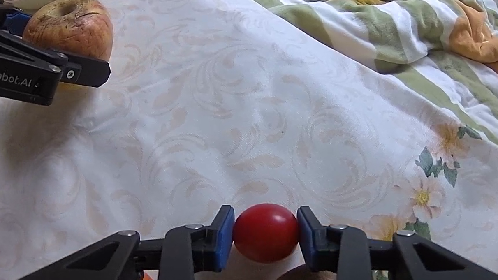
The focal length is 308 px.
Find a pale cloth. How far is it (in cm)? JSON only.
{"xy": [219, 102], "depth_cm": 20.5}
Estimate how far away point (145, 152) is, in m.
0.18
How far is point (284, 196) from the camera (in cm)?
17.6
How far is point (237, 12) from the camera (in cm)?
25.6
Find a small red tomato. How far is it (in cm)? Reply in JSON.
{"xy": [266, 232], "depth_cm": 12.4}
